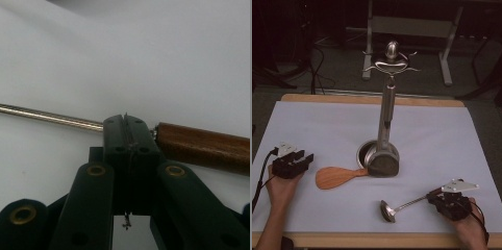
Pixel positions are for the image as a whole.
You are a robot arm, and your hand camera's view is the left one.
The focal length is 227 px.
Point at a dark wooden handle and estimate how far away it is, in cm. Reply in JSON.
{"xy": [239, 153], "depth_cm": 11.1}
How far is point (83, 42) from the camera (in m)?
0.17
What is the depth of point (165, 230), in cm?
7.0
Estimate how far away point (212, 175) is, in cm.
12.2
